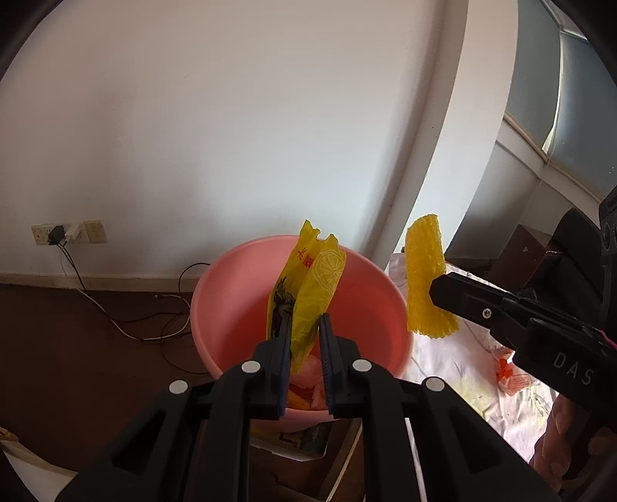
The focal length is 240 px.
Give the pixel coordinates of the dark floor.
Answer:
(58, 348)

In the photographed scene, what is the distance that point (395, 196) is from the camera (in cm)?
75.5

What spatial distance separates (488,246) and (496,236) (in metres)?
0.095

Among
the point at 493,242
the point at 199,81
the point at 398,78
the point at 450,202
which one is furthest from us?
the point at 493,242

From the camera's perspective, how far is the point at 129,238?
623mm

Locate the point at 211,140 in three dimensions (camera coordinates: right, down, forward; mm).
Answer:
(-247, -313, 519)

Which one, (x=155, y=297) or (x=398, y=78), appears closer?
(x=398, y=78)

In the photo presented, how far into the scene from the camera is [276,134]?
21.75 inches

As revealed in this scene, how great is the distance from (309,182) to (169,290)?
64.2 cm

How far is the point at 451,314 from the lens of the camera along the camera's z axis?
0.122 m

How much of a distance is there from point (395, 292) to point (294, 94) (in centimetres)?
52.6

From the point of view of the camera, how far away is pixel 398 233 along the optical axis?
74.3 centimetres

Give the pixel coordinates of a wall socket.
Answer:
[69,232]

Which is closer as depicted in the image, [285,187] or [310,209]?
[285,187]

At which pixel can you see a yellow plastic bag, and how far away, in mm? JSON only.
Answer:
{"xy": [309, 294], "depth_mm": 130}

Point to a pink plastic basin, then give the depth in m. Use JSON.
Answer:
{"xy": [231, 301], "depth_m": 0.282}

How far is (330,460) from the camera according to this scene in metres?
0.502

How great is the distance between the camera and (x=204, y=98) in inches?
17.27

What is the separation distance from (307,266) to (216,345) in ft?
0.497

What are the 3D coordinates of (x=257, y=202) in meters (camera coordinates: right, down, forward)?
(-0.146, -0.174, 0.675)

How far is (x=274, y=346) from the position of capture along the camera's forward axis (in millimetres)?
95
